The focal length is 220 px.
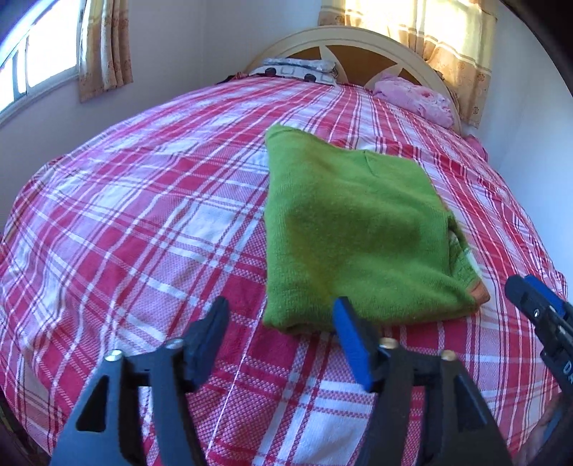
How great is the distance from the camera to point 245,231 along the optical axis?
0.21m

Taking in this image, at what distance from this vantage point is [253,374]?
13.0 centimetres

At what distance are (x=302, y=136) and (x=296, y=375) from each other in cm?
27.9

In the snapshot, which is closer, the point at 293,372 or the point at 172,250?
the point at 293,372

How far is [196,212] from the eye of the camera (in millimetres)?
222

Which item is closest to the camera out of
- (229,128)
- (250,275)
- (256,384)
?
(256,384)

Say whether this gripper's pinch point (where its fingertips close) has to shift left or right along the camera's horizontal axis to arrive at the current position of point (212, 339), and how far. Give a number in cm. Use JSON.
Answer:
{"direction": "left", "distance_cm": 2.7}

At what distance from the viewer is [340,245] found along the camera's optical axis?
0.535 ft

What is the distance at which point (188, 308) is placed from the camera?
0.510ft

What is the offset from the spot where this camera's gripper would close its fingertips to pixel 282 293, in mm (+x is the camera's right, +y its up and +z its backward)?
(1, 5, 1)

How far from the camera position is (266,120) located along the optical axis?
1.440 feet

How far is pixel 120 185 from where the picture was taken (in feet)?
0.82

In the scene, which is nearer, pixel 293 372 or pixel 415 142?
pixel 293 372

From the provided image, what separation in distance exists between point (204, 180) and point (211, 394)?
24.3 centimetres

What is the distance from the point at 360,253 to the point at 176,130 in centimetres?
45.4

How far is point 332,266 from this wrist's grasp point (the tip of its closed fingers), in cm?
4.7

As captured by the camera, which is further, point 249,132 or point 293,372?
point 249,132

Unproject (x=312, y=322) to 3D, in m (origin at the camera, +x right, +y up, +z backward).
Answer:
(0.020, -0.049, -0.130)

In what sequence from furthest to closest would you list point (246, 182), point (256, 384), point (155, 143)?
1. point (155, 143)
2. point (246, 182)
3. point (256, 384)

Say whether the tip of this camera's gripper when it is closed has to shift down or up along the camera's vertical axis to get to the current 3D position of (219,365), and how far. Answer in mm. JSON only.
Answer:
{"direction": "down", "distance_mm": 49}

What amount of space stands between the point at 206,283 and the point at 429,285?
0.18m

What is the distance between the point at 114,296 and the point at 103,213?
0.436 ft

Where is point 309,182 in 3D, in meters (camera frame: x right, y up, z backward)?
(0.025, 0.053, -0.183)

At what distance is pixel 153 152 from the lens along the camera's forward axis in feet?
1.05

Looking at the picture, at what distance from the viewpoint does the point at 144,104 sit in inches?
44.64

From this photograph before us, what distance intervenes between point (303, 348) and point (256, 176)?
0.22 meters

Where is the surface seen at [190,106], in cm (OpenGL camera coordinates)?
(-27.9, 42.7, -54.0)
